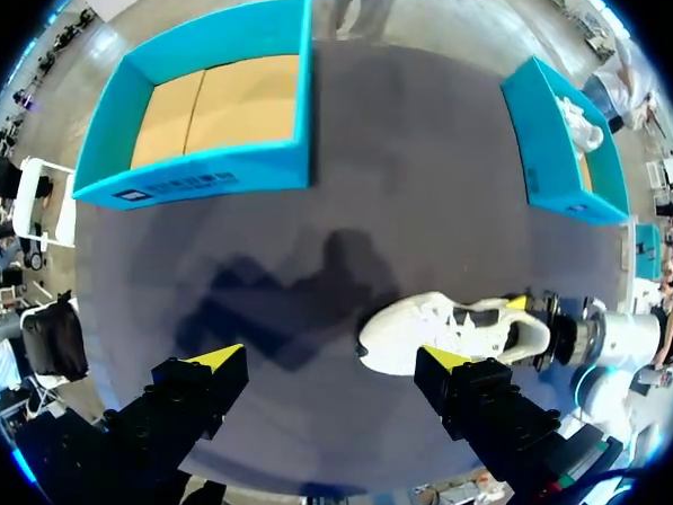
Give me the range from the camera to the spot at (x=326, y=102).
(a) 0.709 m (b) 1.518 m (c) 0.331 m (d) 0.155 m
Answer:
c
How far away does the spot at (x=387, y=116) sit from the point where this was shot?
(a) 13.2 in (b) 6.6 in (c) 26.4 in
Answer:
a
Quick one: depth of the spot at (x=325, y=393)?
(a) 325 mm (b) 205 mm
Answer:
a
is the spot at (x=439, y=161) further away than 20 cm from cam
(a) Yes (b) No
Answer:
a
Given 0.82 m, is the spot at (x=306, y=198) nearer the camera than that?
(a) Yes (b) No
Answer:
a
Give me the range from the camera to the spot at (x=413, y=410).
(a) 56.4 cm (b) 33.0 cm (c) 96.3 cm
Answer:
b
